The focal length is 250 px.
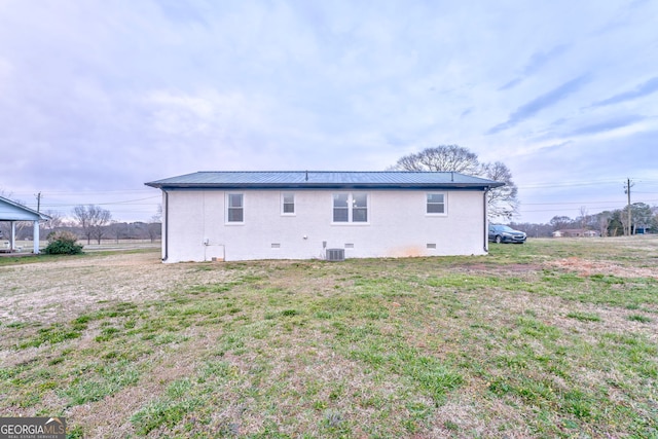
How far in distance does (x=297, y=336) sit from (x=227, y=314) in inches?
63.6

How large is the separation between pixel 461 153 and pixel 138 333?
93.0 feet

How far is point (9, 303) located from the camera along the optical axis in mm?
4977

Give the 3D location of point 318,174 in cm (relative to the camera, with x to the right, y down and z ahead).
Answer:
(-58, -243, 1332)

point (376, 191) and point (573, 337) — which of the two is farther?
point (376, 191)

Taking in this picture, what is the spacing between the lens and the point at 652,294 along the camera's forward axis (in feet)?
15.9

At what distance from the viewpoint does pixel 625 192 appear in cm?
3081

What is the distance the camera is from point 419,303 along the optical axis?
4.54 m

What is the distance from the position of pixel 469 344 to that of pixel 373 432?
188cm

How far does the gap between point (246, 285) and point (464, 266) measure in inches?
273

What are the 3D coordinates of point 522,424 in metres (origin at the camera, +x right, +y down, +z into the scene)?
(1.39, 1.47, 1.78)

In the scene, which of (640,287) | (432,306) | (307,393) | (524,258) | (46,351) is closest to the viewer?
(307,393)

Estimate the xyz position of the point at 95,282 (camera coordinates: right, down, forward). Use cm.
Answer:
(-637, 171, 675)

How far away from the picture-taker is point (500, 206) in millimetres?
25469

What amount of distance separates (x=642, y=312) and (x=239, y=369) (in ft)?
20.2

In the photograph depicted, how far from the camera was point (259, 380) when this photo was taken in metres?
2.32

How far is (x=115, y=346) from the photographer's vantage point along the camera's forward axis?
3061 mm

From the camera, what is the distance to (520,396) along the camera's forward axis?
208 cm

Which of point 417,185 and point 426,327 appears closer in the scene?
point 426,327

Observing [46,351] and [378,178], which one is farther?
[378,178]

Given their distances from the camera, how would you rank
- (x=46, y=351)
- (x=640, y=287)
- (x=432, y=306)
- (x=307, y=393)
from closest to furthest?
1. (x=307, y=393)
2. (x=46, y=351)
3. (x=432, y=306)
4. (x=640, y=287)

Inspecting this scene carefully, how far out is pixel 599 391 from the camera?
2119 mm

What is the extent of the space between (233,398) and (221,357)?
80cm
